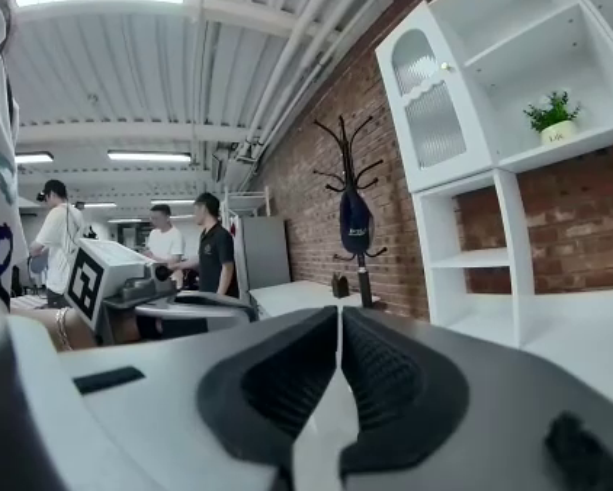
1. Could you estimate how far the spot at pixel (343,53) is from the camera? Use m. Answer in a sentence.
Measured from the camera, the spot at pixel (343,53) is 1.281 m away.
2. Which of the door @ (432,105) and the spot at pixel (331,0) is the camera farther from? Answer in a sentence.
Of the two, the door @ (432,105) and the spot at pixel (331,0), the farther is the spot at pixel (331,0).
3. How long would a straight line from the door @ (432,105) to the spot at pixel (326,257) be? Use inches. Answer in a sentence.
The distance from the door @ (432,105) to the spot at pixel (326,257) is 60.7 in.
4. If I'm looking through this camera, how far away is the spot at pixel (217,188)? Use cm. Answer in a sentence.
From where the picture was taken, the spot at pixel (217,188) is about 467.9 cm away.
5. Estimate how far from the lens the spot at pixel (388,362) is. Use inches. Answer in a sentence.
The spot at pixel (388,362) lies at roughly 3.1 in from the camera.
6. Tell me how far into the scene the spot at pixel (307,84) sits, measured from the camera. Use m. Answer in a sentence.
The distance from the camera to the spot at pixel (307,84) is 1.614 m.
